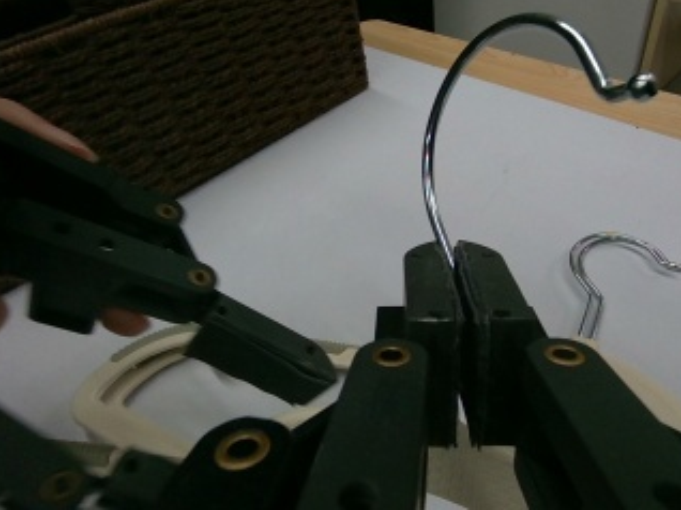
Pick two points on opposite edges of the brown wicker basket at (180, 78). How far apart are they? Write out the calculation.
True size ≈ 24.1 cm
Opposite edges: (1, 95), (352, 95)
Size in the image = 352 - 1 = 351 px
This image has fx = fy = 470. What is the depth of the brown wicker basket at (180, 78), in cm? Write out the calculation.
Depth = focal length * true size / size in the image = 470 * 24.1 / 351 = 32.3 cm
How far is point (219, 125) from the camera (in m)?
0.339
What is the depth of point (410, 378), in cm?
6.5
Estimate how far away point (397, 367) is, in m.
0.068
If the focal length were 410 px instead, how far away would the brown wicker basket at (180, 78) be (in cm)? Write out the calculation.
Depth = focal length * true size / size in the image = 410 * 24.1 / 351 = 28.2 cm
